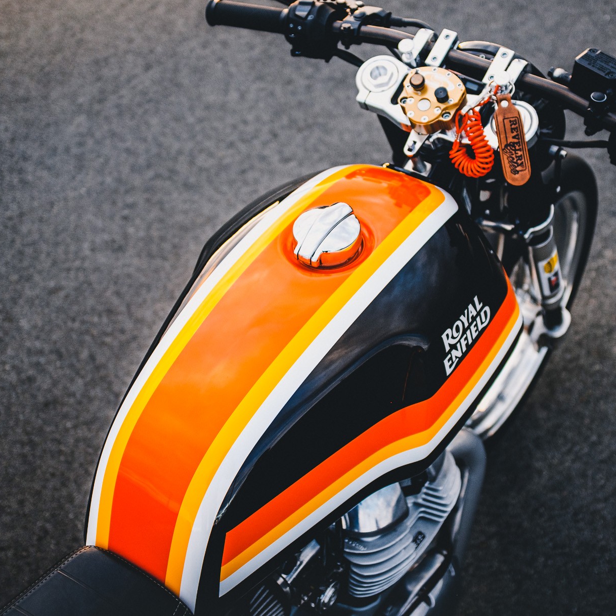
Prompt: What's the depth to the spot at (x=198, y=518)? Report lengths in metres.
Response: 0.875 metres

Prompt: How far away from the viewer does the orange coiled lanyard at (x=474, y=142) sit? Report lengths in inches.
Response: 37.2 inches

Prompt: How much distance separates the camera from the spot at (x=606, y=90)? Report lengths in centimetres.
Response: 96.2 centimetres

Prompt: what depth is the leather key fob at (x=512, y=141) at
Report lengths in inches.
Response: 37.3 inches

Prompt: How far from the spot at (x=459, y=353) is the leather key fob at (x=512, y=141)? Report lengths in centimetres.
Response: 27.8 centimetres

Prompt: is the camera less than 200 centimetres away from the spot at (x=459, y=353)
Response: yep

